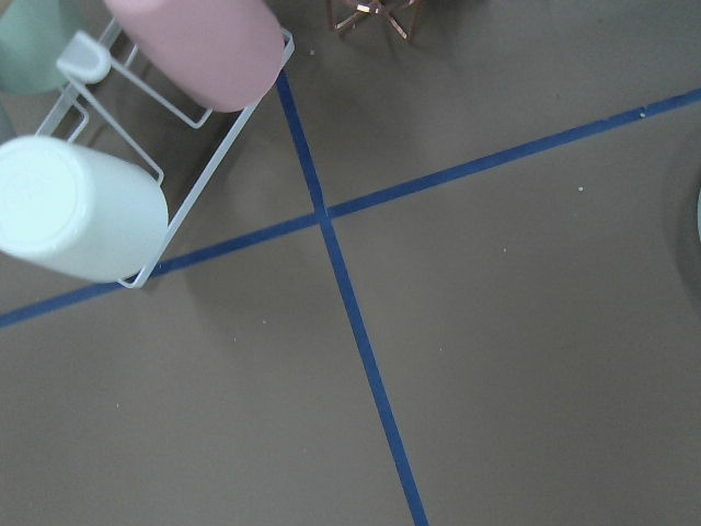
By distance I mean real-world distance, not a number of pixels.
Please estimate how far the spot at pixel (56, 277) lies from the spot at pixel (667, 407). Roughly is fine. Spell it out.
forty-eight centimetres

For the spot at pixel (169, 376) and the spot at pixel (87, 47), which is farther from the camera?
the spot at pixel (169, 376)

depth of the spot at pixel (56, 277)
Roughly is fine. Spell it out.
forty centimetres

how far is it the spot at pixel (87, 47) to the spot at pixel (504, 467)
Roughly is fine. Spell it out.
thirty-eight centimetres

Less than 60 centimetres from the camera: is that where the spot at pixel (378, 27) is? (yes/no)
yes

